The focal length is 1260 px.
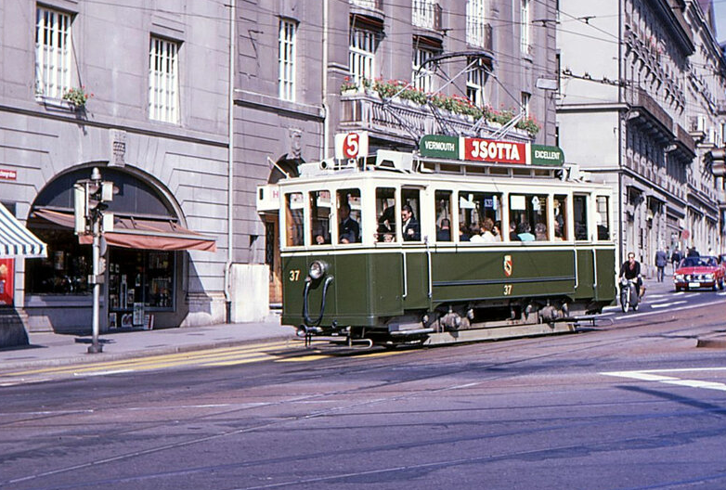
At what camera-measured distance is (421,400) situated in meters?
13.4

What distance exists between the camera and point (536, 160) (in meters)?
23.4

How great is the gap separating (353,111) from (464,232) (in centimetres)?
1457

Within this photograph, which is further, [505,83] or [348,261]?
[505,83]

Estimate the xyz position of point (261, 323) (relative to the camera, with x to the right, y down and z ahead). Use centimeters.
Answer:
(-260, 201, 3255)

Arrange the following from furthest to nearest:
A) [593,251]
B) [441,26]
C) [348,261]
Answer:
[441,26] > [593,251] > [348,261]

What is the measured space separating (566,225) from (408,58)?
1657 cm

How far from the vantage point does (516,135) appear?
145ft

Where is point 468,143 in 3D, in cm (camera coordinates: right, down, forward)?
(183, -177, 2188)

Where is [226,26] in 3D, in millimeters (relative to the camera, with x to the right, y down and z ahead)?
(-3429, -5517, 31942)

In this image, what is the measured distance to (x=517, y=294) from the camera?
75.7 ft

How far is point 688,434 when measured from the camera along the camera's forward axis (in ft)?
34.3

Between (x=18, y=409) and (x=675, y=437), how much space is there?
23.0ft

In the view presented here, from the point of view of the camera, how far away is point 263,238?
111 ft

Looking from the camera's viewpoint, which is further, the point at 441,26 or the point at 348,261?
the point at 441,26

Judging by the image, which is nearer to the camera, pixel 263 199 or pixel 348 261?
pixel 348 261

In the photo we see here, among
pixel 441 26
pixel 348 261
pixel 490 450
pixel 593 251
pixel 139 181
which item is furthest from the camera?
pixel 441 26

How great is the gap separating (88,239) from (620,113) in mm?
45091

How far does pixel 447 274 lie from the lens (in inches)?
844

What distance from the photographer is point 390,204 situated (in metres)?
20.6

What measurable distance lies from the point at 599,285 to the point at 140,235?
10.1 m

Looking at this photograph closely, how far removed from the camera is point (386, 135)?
36.8 m

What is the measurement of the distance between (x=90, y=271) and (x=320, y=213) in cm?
905
